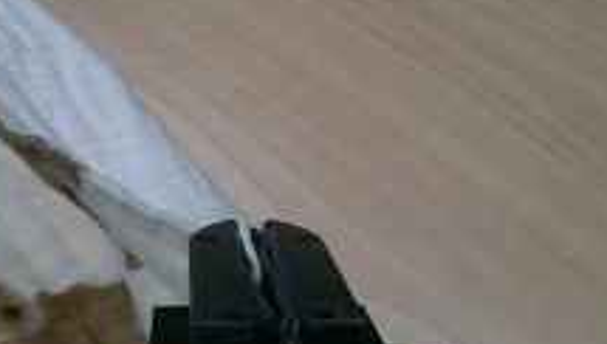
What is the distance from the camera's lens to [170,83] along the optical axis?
229mm

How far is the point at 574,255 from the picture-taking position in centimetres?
20.3

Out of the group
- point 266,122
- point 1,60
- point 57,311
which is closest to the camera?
point 57,311

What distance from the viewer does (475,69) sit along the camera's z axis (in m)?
0.253

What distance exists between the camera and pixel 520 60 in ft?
0.852

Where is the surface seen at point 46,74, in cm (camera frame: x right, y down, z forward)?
(-8.3, -3.2, 19.0)

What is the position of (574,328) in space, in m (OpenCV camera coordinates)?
(0.076, 0.045, 0.187)

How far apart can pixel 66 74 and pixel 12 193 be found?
0.139 feet

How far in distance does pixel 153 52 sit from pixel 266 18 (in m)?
0.050

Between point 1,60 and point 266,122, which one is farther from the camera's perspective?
point 266,122

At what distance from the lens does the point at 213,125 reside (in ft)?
0.713

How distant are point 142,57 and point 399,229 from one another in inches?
4.62

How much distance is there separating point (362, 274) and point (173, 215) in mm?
63

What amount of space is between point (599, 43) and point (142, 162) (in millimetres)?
197

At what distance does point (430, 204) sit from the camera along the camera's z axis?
20.8 cm

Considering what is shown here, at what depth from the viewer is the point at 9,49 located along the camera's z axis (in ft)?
0.647

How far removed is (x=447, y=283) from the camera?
19.0 cm

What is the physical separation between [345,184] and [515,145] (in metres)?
0.064

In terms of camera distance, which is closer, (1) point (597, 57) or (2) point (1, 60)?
(2) point (1, 60)

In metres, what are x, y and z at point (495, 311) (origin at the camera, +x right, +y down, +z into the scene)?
(0.055, 0.041, 0.186)

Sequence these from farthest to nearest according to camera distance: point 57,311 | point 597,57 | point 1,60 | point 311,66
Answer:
point 597,57, point 311,66, point 1,60, point 57,311

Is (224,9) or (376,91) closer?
(376,91)

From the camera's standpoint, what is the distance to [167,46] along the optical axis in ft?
0.793
